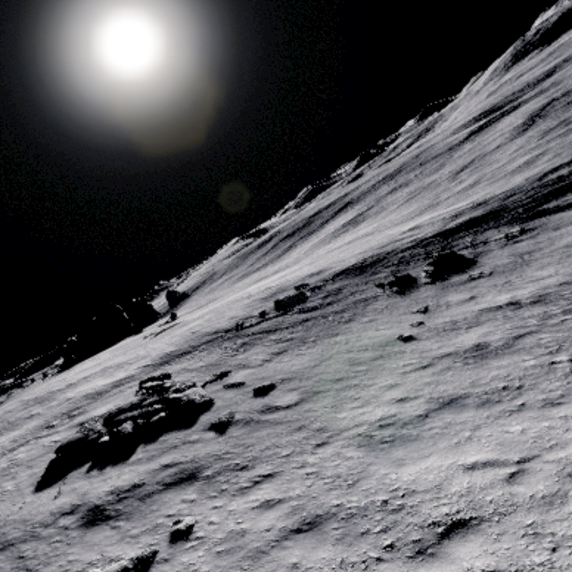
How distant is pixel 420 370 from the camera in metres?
13.0

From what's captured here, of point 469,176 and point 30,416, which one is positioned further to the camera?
point 469,176

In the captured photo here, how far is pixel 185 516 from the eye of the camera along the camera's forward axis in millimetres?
9377

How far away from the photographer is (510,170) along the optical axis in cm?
4115

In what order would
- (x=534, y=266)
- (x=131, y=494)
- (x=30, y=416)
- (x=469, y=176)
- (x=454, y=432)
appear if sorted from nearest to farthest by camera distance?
(x=454, y=432), (x=131, y=494), (x=534, y=266), (x=30, y=416), (x=469, y=176)

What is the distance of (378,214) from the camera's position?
215 feet

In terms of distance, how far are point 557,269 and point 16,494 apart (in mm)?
18974

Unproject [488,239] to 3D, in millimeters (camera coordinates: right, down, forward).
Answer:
(10654, -2570, 25320)

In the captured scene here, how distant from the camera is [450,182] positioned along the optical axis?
179 feet

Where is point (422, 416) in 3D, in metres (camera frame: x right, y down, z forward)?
(2.81, 2.65, 10.31)

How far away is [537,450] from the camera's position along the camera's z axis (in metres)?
7.80

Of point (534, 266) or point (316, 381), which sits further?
point (534, 266)

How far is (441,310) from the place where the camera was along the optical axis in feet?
58.4

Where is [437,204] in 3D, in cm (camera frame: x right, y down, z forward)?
(1427, -795, 4494)

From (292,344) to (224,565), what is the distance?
1233 cm

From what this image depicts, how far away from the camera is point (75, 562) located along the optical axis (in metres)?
9.00

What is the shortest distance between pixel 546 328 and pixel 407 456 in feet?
21.3

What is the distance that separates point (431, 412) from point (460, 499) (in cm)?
319

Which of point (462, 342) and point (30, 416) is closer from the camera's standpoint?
point (462, 342)

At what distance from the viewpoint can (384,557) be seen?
6.61 m

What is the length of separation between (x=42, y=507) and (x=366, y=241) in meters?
34.5

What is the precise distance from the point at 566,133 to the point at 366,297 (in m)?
31.9

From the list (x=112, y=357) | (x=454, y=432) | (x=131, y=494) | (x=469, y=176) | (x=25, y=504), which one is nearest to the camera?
(x=454, y=432)
